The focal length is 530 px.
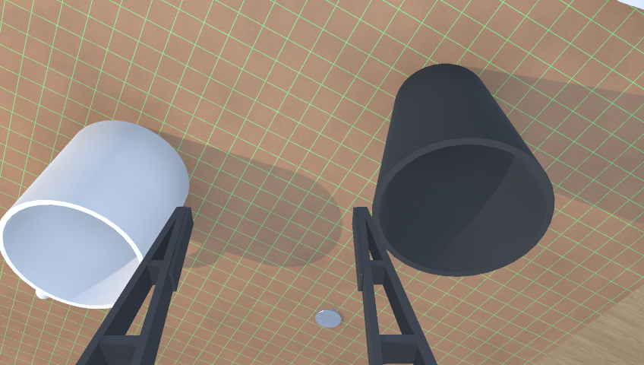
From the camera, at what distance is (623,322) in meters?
1.320

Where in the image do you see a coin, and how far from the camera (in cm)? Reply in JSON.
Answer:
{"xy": [328, 318], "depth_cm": 42.0}

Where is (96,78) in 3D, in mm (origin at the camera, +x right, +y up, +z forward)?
(-134, 61, 315)

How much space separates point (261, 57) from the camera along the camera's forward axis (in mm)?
298

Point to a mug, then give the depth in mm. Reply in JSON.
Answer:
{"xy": [105, 188], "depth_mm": 283}

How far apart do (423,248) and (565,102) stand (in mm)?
123

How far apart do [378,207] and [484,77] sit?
0.114 metres

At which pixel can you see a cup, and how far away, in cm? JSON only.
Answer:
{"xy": [457, 185], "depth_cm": 28.9}

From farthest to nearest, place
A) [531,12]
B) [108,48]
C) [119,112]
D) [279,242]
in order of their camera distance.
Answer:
[279,242], [119,112], [108,48], [531,12]

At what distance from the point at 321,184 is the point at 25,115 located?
192 mm

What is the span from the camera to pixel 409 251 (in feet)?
0.823

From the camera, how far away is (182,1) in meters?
0.283

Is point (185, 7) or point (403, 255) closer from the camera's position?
point (403, 255)

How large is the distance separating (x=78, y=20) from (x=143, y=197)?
4.10 inches

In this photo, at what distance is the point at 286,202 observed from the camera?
1.174 ft

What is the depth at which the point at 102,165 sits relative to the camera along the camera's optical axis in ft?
0.966

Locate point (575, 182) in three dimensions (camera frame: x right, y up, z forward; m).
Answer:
(0.156, 0.000, 0.328)

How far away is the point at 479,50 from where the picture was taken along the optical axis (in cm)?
28.4

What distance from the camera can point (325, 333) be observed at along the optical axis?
1.427ft

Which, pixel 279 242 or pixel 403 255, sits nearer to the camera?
pixel 403 255
